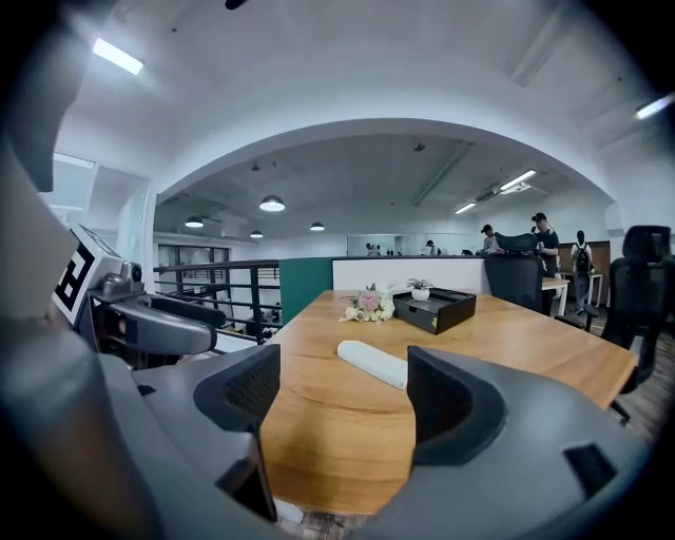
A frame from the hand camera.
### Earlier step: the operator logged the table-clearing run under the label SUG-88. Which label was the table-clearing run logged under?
The table-clearing run was logged under the label SUG-88.

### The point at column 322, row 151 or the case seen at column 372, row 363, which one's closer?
The case seen at column 372, row 363 is closest.

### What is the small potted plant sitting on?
The black box on the table

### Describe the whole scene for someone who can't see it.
A wide-angle camera looks past two dark gripper jaws at a wooden table holding a bunch of flowers, a long white object and a black box with a small potted plant. Behind it are a white and green partition, black railings and office chairs. A few people stand in the background on the right, under ceiling lights.

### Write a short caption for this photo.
A gripper reaches over a wooden table in an open office with people in the background.

